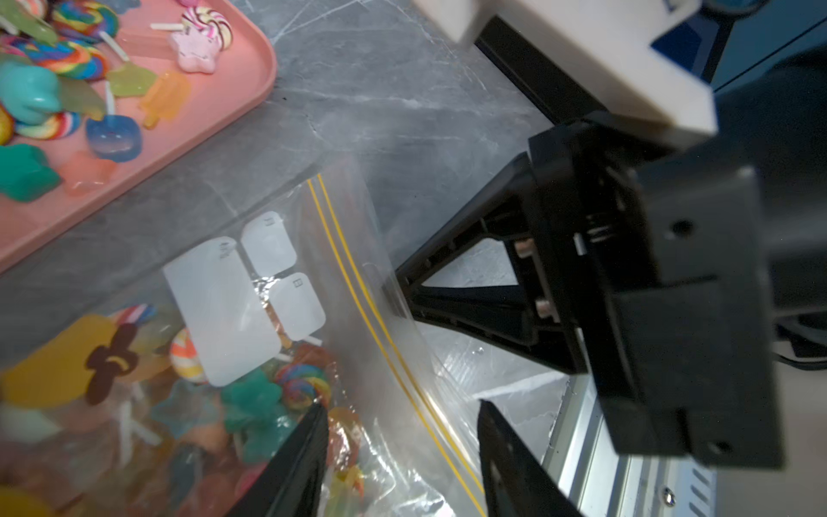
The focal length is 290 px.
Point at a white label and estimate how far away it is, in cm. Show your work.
Position in the image: (294, 300)
Edges: (283, 278), (310, 333)
Size in the image = sqrt((310 - 283)^2 + (333 - 278)^2) = 61 px
Actual size: about 3.0 cm
Distance from the camera = focal length * actual size / size in the image = 290 * 3.0 / 61 = 14.3 cm
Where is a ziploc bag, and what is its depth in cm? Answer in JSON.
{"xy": [256, 289], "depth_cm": 13.8}
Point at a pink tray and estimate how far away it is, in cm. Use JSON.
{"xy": [228, 92], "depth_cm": 17.1}
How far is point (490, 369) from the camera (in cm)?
17.9
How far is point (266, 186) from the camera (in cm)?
16.5
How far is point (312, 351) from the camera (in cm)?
14.0
